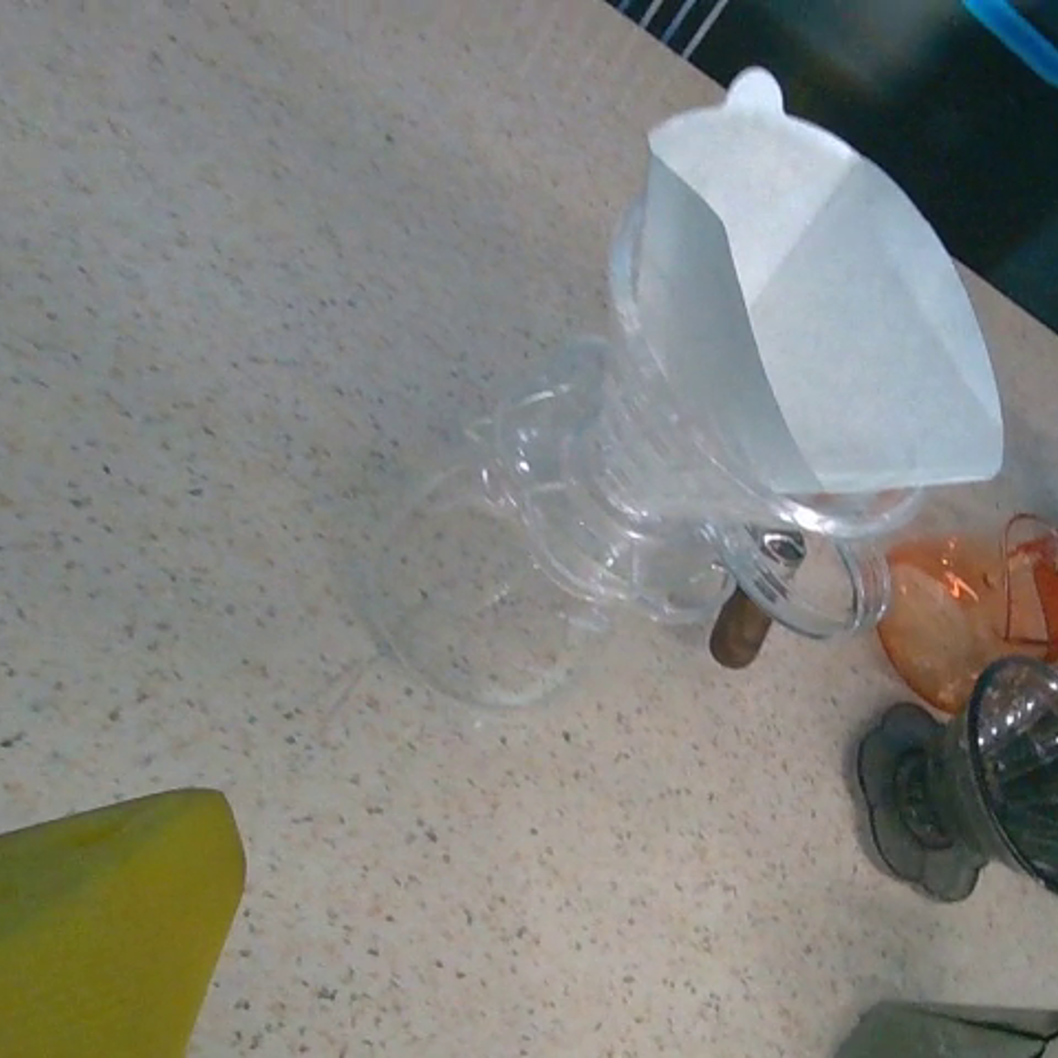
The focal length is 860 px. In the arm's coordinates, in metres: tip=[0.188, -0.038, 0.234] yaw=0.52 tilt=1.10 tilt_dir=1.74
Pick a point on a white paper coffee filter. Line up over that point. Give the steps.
White paper coffee filter: pixel (825, 329)
Where the gripper would land: (242, 947)
Gap right in the picture ≈ 0.081 m
Gap up in the picture ≈ 0.146 m
Picture right, in the arm's axes = (cos(yaw), sin(yaw)) = (cos(0.52), sin(0.52)) = (0.868, 0.497)
Picture up, in the arm's axes = (-sin(yaw), cos(yaw)) = (-0.497, 0.868)
Move = gap right · picture right + gap up · picture up = 0.081 · (0.868, 0.497) + 0.146 · (-0.497, 0.868) = (-0.002, 0.167) m
Target = tip + move = (0.188, -0.038) + (-0.002, 0.167) = (0.186, 0.129) m
Distance to move = √((-0.002)² + 0.167²) = 0.167 m
Lined up already (within 0.02 m)? 0.167 ≥ 0.02, so no
